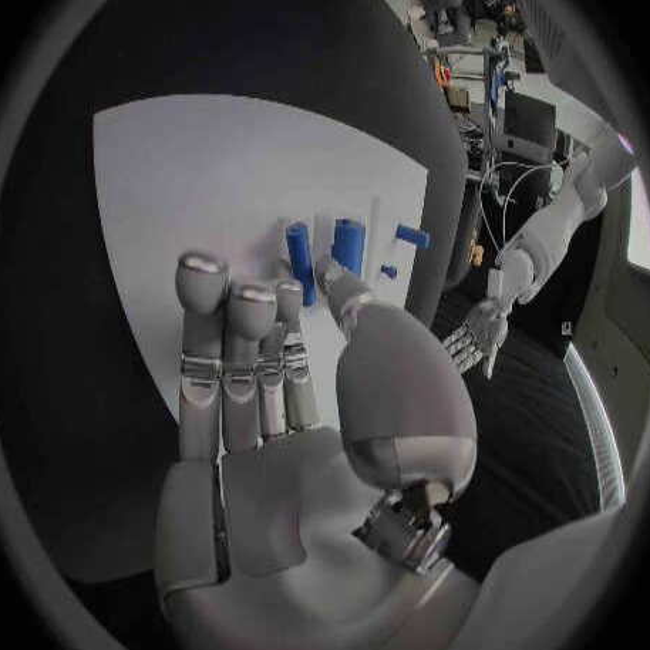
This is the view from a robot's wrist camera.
Kindly provide the distance between the peg at [297, 259] and the surface at [201, 148]. Give it in inches.
Answer:
My estimate is 3 inches.
Which of the peg at [297, 259] and the surface at [201, 148] is the camera farther from?
Answer:
Looks like the peg at [297, 259].
Please tell me the depth of the surface at [367, 165] as seen from the camera. Give it in inches.
Answer:
The depth is 6 inches.
Any idea how far the surface at [421, 142] is from the surface at [167, 212]? Give it in inches.
Answer:
I'd say 13 inches.
